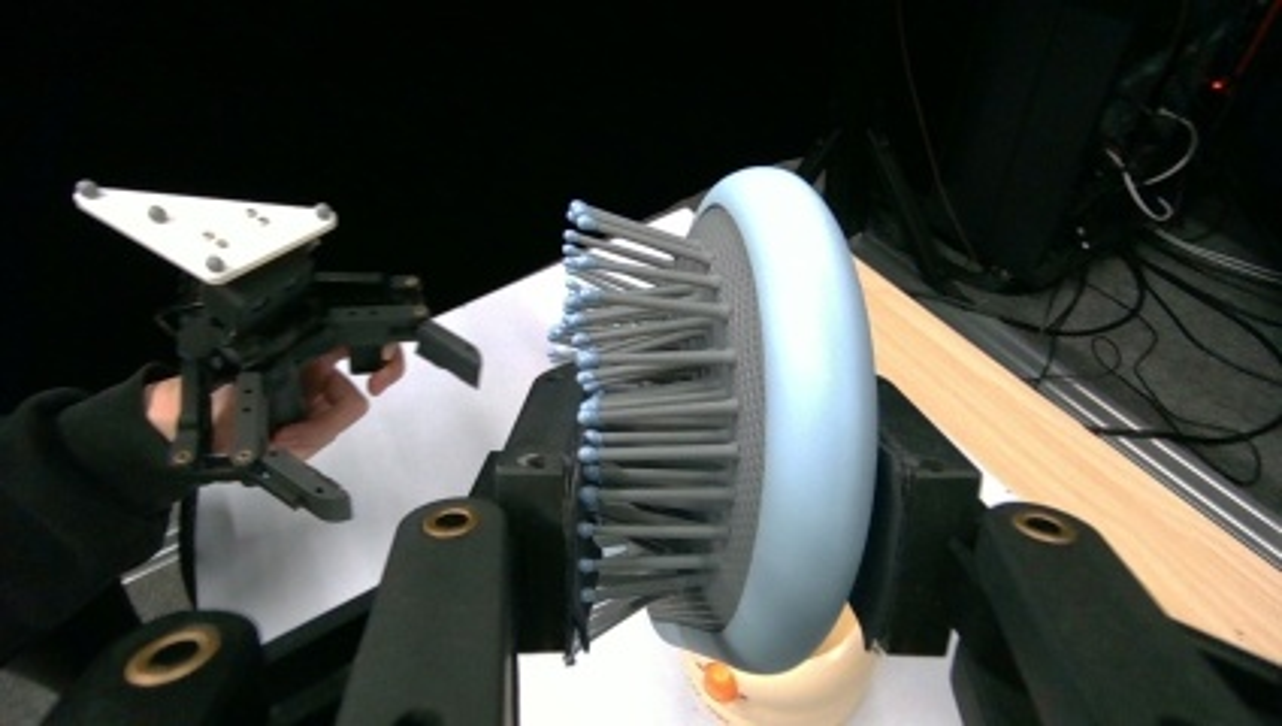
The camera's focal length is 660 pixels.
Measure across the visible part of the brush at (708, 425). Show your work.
Physical span ≈ 3.5 cm
Endpoints: (580, 439), (875, 408)
Apparent span = √((875 − 580)² + (439 − 408)²) = 297 px
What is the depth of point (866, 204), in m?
1.571
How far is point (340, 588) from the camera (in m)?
0.440
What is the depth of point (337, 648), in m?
0.065
